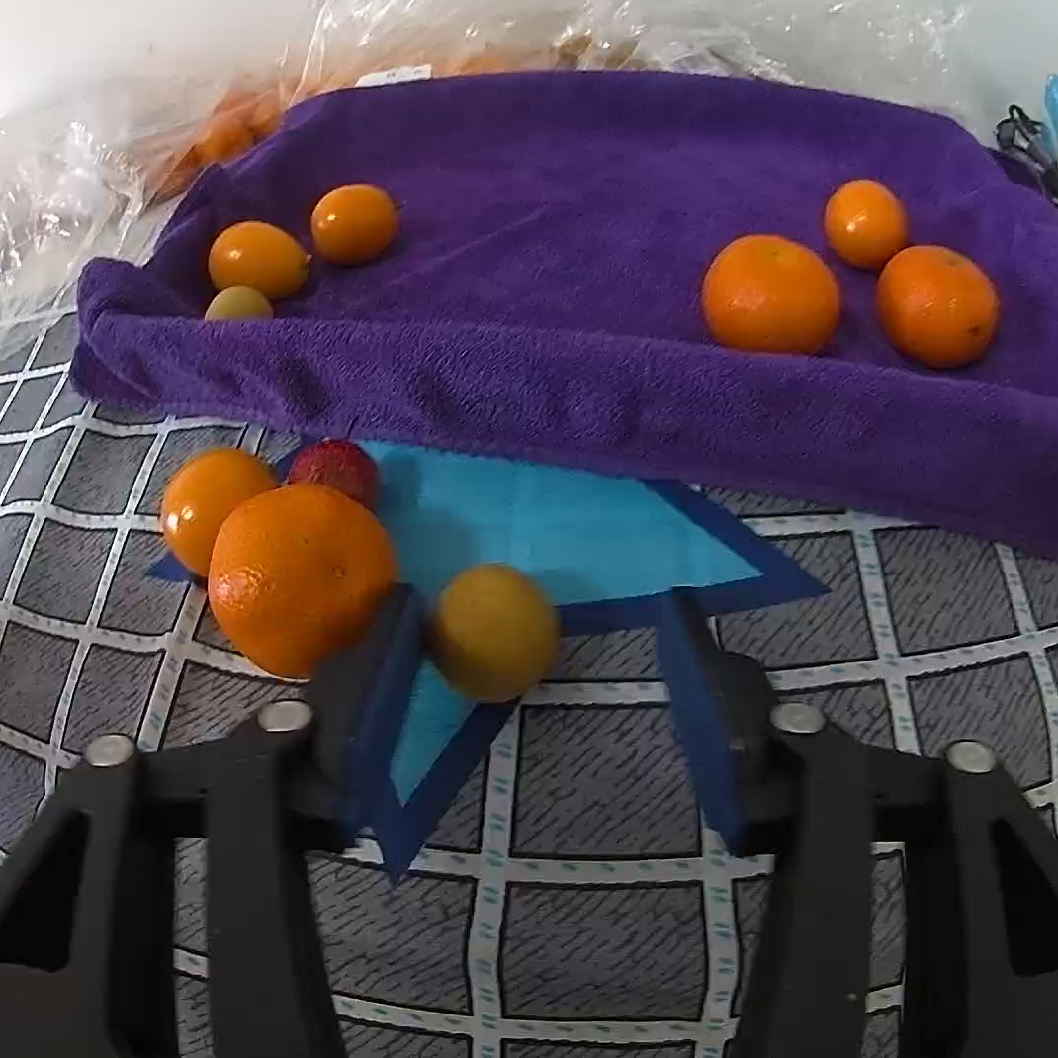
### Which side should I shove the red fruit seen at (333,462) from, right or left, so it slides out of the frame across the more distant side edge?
left

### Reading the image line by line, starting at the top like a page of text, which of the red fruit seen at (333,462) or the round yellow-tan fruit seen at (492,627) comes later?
the round yellow-tan fruit

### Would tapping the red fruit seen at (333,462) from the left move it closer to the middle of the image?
yes

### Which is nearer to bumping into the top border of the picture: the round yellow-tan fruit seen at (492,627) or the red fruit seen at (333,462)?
the red fruit

